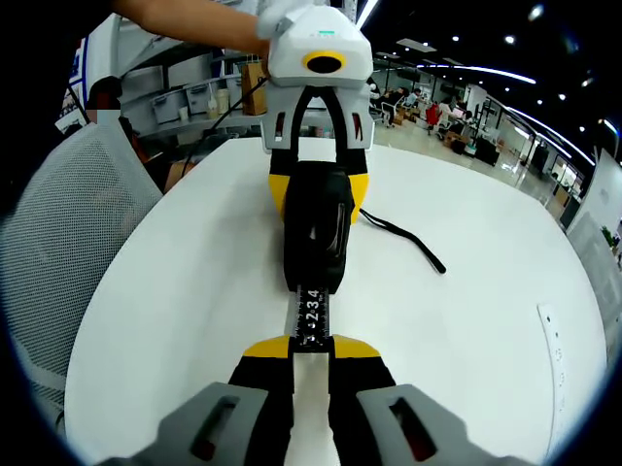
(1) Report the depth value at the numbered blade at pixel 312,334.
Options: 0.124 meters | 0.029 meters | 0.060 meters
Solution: 0.124 meters
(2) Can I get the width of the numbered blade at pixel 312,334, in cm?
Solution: 2.1 centimeters
